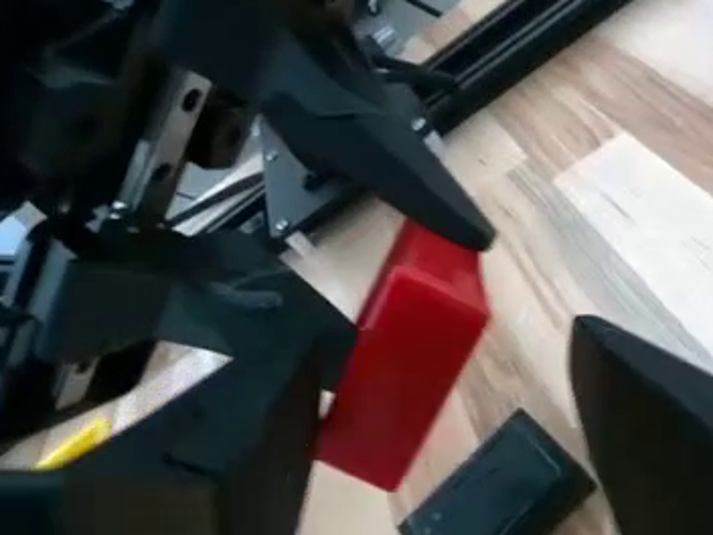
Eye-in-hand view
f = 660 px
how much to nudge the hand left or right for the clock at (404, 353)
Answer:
0.3 inches to the left
